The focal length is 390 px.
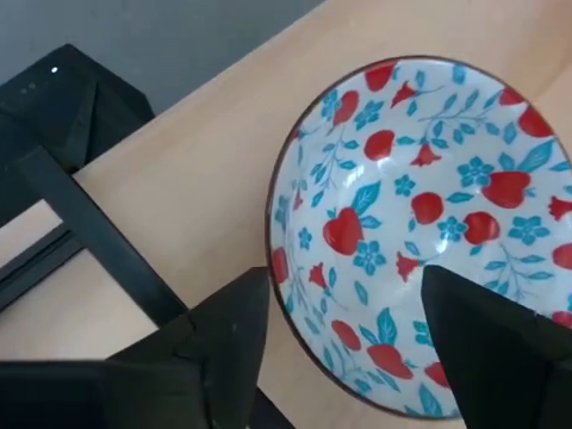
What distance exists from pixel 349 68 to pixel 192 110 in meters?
0.074

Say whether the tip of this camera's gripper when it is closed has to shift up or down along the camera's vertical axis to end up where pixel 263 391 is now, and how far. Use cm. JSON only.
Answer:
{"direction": "down", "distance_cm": 5.3}

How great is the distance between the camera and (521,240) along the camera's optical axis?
0.146m

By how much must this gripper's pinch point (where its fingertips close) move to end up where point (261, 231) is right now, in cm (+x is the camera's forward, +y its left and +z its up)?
(5.7, 2.8, 1.3)

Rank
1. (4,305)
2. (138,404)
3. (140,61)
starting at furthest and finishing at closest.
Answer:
(140,61)
(4,305)
(138,404)

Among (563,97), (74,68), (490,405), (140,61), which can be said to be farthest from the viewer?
(140,61)

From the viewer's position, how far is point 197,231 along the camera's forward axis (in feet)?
0.528

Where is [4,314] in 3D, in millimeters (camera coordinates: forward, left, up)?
(239, 166, -59)

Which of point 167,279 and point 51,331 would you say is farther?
point 51,331

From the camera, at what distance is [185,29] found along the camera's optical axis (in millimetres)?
821

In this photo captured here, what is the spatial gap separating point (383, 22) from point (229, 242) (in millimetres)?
129

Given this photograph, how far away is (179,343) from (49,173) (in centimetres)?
8.5

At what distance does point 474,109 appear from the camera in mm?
143

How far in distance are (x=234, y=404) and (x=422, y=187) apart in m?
0.121

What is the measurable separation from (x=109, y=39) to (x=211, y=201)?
0.793m

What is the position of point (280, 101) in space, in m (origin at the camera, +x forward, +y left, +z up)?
(0.172, 0.002, 0.050)

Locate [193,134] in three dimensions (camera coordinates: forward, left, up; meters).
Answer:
(0.164, 0.038, 0.034)

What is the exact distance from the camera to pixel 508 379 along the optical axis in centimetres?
6.6

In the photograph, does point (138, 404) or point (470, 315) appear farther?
point (470, 315)

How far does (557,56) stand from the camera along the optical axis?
0.203 metres

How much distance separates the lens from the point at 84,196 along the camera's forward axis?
12.2cm

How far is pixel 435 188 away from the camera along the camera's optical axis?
0.161 m

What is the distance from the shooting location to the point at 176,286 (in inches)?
6.21

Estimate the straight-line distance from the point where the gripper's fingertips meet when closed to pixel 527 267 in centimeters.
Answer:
8.2

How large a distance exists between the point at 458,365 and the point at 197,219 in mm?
113

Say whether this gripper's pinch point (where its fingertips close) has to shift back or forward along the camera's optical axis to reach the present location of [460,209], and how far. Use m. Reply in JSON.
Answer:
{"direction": "forward", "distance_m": 0.052}

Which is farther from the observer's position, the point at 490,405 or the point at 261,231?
the point at 261,231
